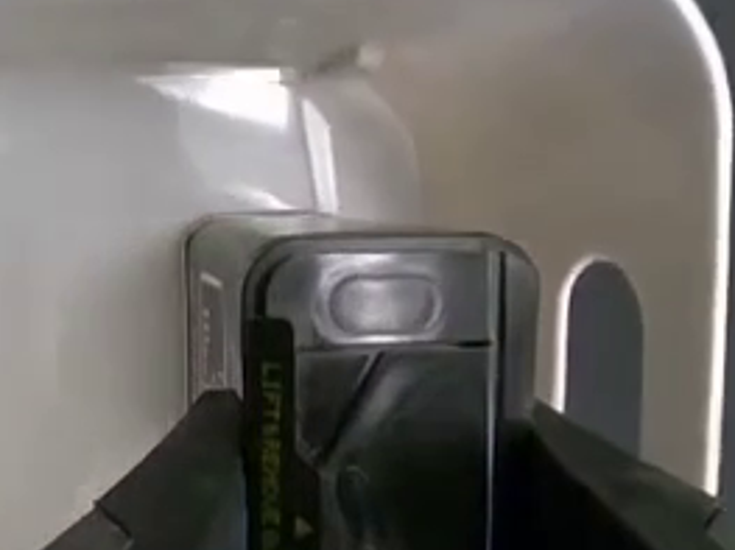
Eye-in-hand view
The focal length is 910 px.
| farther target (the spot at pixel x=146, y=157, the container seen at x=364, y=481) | The spot at pixel x=146, y=157. |
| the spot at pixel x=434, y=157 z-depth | 7.2 inches. |
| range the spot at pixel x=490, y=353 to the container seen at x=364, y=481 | 0.7 inches. |
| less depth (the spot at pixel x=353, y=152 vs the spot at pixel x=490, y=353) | The spot at pixel x=490, y=353. |
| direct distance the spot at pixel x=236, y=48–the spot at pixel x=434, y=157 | 1.8 inches. |
